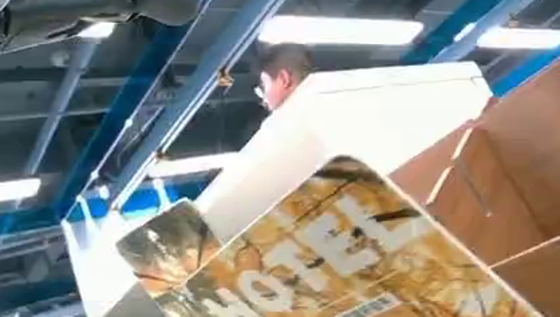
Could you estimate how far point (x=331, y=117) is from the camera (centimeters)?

40.0 cm

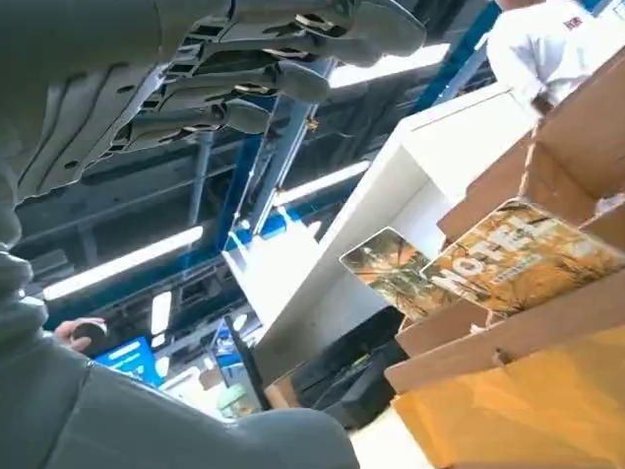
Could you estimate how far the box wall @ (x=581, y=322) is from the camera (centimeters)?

13.2 cm

